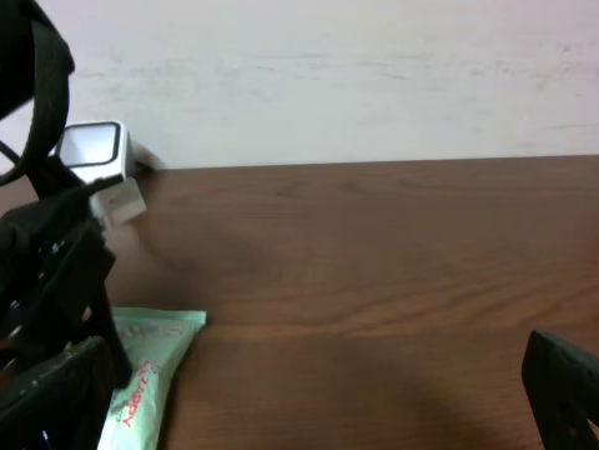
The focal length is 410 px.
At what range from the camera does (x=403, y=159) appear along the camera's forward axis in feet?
2.02

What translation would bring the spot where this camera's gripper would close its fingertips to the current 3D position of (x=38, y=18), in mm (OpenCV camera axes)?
(-110, -119, 72)

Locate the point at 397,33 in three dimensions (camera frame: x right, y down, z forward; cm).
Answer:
(12.9, -25.3, 52.7)

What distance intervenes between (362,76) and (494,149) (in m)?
0.24

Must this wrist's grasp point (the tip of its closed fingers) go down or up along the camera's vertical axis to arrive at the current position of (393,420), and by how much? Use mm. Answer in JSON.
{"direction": "down", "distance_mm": 88}

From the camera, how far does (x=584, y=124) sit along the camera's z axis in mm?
594

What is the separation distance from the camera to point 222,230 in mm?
455

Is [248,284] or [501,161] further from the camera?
[501,161]

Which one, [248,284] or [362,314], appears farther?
[248,284]

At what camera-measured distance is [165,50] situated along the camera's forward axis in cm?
53.1

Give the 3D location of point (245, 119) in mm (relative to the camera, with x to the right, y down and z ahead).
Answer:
(-77, -150, 579)

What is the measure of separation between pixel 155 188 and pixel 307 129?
0.23 metres

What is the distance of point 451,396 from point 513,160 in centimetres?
45.7

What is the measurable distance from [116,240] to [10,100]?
0.968 feet

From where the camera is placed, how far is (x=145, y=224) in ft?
1.56

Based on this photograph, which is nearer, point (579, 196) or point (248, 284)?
point (248, 284)

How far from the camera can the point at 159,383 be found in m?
0.26

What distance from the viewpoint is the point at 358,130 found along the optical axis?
591 millimetres

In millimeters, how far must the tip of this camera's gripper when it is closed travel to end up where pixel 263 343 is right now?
226

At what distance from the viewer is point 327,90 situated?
56.1 centimetres

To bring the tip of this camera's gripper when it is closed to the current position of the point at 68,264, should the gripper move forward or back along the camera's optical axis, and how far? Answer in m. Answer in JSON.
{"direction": "forward", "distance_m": 0.086}

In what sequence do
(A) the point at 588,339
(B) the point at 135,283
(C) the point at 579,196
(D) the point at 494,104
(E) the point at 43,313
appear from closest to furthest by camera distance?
1. (E) the point at 43,313
2. (A) the point at 588,339
3. (B) the point at 135,283
4. (C) the point at 579,196
5. (D) the point at 494,104

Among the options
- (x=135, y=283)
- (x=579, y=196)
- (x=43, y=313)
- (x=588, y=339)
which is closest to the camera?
(x=43, y=313)

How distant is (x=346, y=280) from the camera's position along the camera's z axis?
14.66 inches

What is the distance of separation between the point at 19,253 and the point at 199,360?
0.15 metres

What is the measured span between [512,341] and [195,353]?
0.787 feet

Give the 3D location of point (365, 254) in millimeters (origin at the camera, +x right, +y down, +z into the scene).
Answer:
(66, 29, 407)
